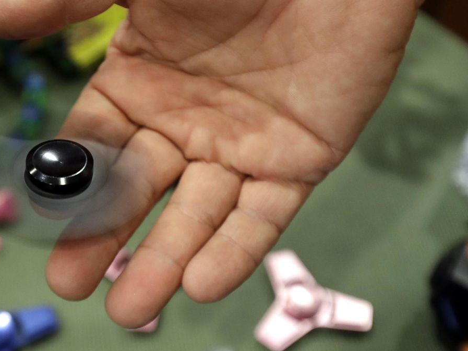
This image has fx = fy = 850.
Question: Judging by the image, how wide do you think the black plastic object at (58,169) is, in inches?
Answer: I'd say 0.8 in.

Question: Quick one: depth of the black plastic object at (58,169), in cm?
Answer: Estimated at 29.7 cm.

